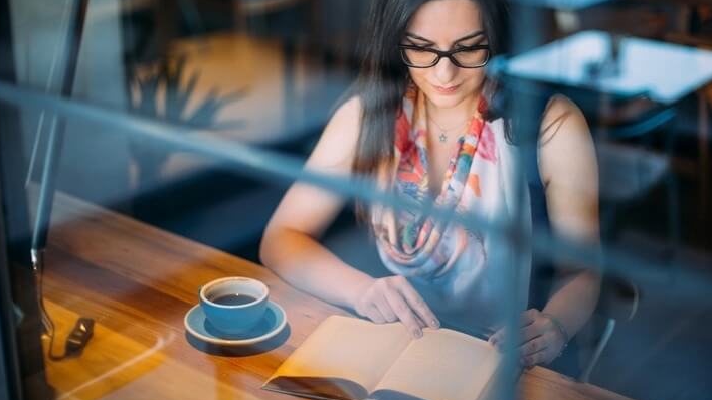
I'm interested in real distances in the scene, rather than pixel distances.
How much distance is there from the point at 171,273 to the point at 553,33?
46.1 inches

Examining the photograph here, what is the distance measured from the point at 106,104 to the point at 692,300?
55 centimetres

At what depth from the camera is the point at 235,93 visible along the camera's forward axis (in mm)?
1621

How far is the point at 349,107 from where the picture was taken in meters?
0.89

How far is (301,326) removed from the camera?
0.84 m

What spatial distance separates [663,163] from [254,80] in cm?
127

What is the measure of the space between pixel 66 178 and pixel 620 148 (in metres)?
0.88

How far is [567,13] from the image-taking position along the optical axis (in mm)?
1984

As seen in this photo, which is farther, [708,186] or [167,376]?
[708,186]

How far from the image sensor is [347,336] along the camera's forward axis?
2.67ft

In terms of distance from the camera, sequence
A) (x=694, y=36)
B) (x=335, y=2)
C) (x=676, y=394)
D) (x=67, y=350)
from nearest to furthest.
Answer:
(x=676, y=394) → (x=67, y=350) → (x=694, y=36) → (x=335, y=2)

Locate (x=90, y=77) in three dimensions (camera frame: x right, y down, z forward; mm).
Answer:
(-325, -149, 1166)

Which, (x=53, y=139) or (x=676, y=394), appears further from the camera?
(x=53, y=139)

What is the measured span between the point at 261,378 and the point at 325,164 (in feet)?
0.63

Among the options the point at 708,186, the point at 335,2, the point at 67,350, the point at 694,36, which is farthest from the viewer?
the point at 335,2

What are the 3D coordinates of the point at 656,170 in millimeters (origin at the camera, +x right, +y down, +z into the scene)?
(495, -49, 1570)

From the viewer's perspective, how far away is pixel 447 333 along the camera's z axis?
787mm

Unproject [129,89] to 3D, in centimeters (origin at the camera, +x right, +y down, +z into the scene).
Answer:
(-32, -16, 136)

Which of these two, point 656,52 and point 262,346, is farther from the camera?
point 656,52

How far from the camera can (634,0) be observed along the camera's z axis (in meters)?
1.39

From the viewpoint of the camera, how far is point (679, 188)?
1385 millimetres

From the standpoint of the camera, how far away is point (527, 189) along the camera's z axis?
66 centimetres

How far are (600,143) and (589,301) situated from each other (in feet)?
2.20
